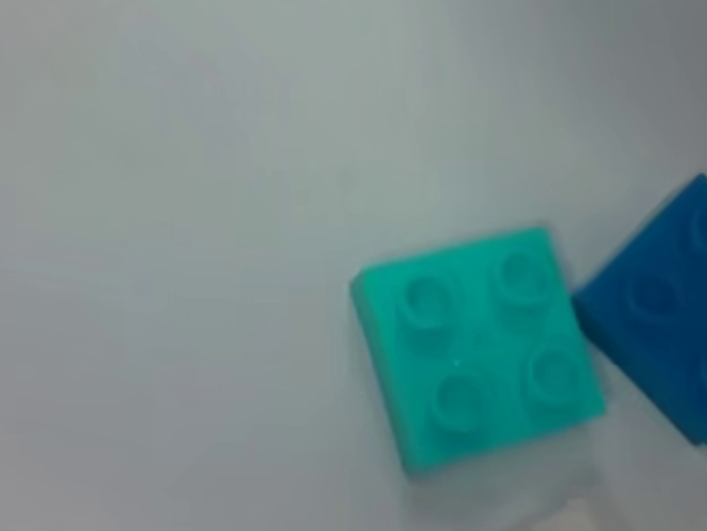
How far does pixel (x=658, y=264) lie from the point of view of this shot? About 20.8 cm
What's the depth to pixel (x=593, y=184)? About 22.0 cm
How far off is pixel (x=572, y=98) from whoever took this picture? About 22.3 cm
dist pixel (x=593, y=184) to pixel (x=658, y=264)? About 2.0 cm
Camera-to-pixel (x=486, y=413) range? About 19.7 cm
